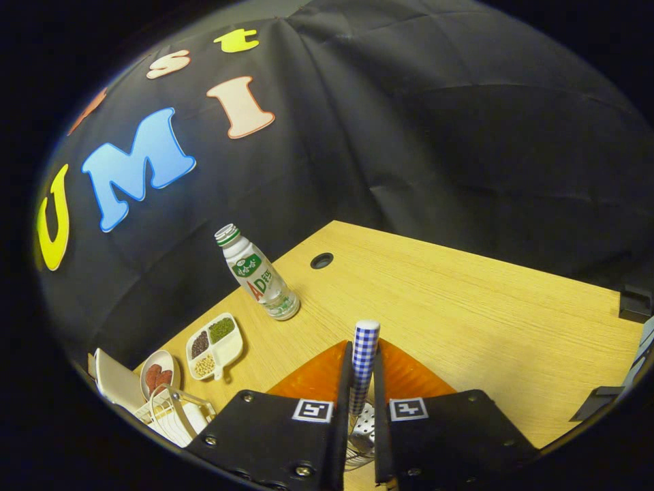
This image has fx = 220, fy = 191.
The nearer to the camera, of the spot at pixel (400, 416) and the divided bean dish at (216, 345), is the spot at pixel (400, 416).
The distance between the camera and the spoon at (364, 359) comes out to 10 cm.
From the lens, the drink bottle at (256, 280) is about 31 cm away.
Along the camera's viewing axis, the orange plate at (411, 378) is 8 cm out.
